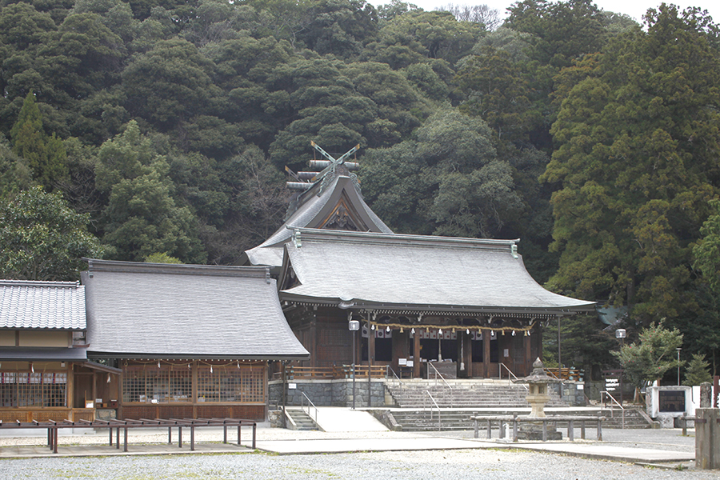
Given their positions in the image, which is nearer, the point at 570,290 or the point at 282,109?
the point at 570,290

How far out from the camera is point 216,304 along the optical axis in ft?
83.4

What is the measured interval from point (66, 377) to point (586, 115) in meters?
31.1

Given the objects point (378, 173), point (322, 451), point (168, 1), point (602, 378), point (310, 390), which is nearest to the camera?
point (322, 451)

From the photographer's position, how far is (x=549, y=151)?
172 ft

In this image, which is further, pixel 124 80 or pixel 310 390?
pixel 124 80

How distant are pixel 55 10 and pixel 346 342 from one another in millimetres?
40039

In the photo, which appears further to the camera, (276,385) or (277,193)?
(277,193)

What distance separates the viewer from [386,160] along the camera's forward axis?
51.3 meters

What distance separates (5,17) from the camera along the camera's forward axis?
50.4 m

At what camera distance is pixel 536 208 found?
49.8 meters

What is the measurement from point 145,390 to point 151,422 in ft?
22.4

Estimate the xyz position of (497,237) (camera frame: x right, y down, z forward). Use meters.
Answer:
(9.17, -0.19, 50.47)

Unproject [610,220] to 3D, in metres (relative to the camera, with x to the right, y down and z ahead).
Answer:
(12.98, -1.01, 39.09)

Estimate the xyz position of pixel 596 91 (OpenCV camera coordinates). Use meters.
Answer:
(12.75, -8.00, 40.75)

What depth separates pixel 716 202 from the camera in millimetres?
32156

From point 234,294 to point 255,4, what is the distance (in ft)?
158

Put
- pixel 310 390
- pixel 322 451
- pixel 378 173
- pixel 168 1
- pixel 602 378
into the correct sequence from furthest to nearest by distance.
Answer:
1. pixel 168 1
2. pixel 378 173
3. pixel 602 378
4. pixel 310 390
5. pixel 322 451

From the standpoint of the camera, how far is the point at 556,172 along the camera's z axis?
41688 millimetres

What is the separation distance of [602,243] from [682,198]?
4.76m

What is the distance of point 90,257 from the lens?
2997 cm

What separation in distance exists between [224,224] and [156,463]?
41.1 meters

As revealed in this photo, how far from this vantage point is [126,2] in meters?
61.9
